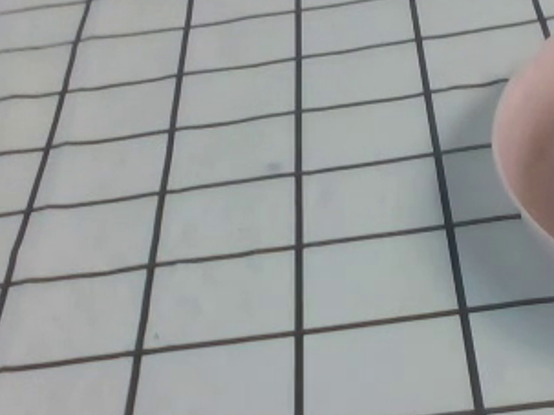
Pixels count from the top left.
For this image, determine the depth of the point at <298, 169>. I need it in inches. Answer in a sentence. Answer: The z-distance from the camera to the point at <298, 169> is 15.0 inches.
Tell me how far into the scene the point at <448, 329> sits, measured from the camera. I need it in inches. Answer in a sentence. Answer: In this image, the depth of the point at <448, 329> is roughly 11.9 inches.
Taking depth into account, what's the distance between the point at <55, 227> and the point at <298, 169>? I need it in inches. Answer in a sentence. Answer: A straight line from the point at <55, 227> to the point at <298, 169> would be 3.4 inches long.
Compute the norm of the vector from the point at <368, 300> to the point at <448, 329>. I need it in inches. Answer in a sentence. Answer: The point at <368, 300> and the point at <448, 329> sit about 1.1 inches from each other.
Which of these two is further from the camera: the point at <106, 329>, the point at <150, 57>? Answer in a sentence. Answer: In this photo, of the point at <106, 329> and the point at <150, 57>, the more distant one is the point at <150, 57>.
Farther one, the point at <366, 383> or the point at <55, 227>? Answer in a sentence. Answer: Between the point at <366, 383> and the point at <55, 227>, the more distant from the lens is the point at <55, 227>.
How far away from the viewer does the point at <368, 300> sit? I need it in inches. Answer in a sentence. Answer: The distance from the camera to the point at <368, 300> is 12.6 inches.
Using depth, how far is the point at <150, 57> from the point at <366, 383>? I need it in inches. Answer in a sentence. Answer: In the real scene, the point at <150, 57> and the point at <366, 383> are separated by 8.6 inches, point to point.
